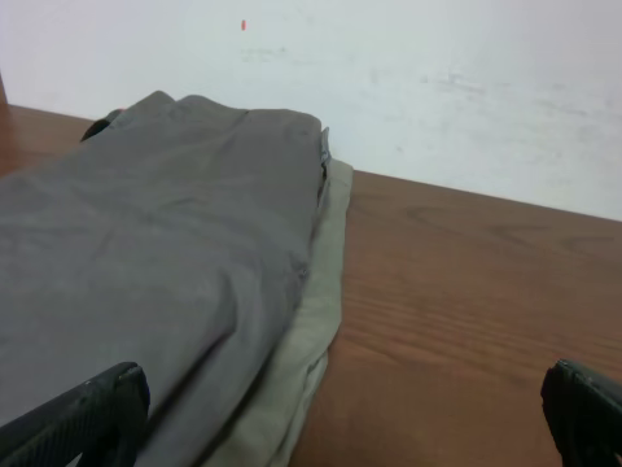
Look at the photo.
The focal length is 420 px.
TCP lateral offset to the grey fabric at (121,257): 14 cm left
the grey fabric at (121,257) depth estimate: 25 cm
